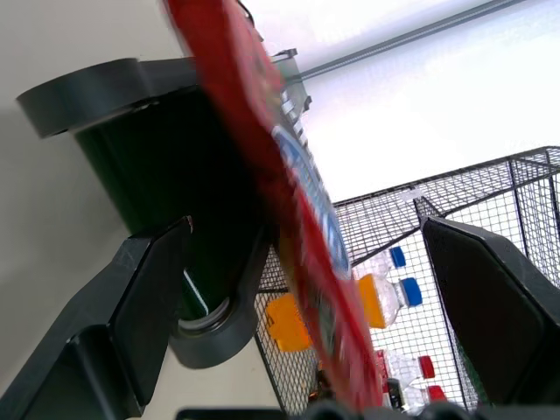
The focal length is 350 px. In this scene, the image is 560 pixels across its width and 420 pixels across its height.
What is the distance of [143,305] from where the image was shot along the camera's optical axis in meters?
0.070

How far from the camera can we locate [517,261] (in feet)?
0.234

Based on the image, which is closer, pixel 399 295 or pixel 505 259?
pixel 505 259

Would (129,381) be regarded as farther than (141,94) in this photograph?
No

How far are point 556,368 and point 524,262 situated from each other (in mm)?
21

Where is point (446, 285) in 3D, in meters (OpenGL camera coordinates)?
(0.045, -0.020, -0.092)

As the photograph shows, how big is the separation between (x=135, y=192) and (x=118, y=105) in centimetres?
2.8

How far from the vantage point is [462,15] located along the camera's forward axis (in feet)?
2.501

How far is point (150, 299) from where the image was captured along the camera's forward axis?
2.89 inches

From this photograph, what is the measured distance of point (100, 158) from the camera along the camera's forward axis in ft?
0.349

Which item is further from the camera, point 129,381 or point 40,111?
point 40,111

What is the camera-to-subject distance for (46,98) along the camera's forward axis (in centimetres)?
9.2

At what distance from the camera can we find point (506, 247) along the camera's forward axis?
0.076 metres

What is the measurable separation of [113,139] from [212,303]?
0.219 feet

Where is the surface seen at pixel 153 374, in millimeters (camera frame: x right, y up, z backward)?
(-27, -35, -74)

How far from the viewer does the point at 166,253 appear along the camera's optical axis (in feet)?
0.276

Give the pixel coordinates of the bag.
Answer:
[289,200]
